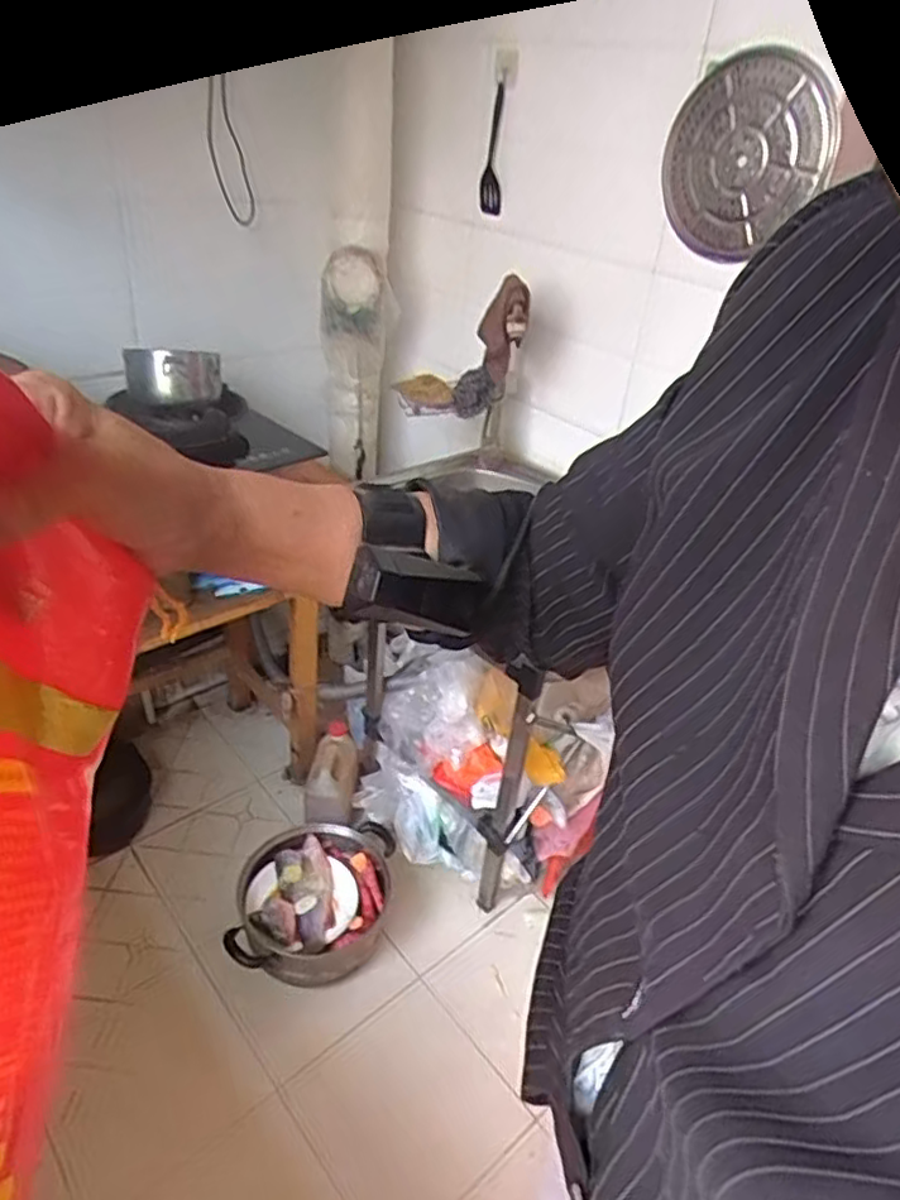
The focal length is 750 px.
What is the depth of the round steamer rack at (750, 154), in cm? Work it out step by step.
Endpoints: (747, 47), (747, 260)
Real size ~ 29.4 cm
Size in pixels = 260 - 47 = 213 px
Depth = focal length * real size / size in pixels = 750 * 29.4 / 213 = 103.5 cm
